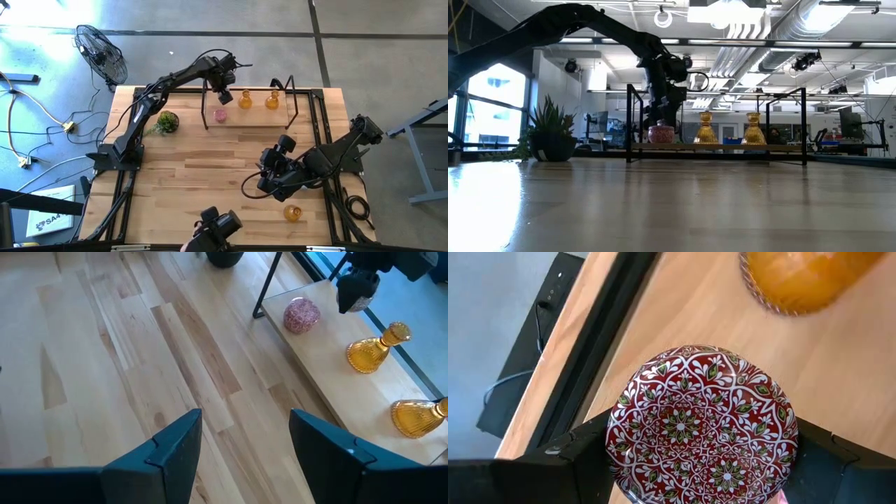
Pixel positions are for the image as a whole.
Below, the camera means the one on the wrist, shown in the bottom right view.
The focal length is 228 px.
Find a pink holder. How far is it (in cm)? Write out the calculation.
Position in the image: (703, 423)
Edge pixels: (607, 424), (796, 424)
Apparent span = 796 - 607 = 189 px
Physical span ≈ 6.1 cm
Depth = focal length * physical span / apparent span = 228 * 6.1 / 189 = 7.4 cm
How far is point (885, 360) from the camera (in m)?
0.138
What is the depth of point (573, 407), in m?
0.138
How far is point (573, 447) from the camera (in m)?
0.065
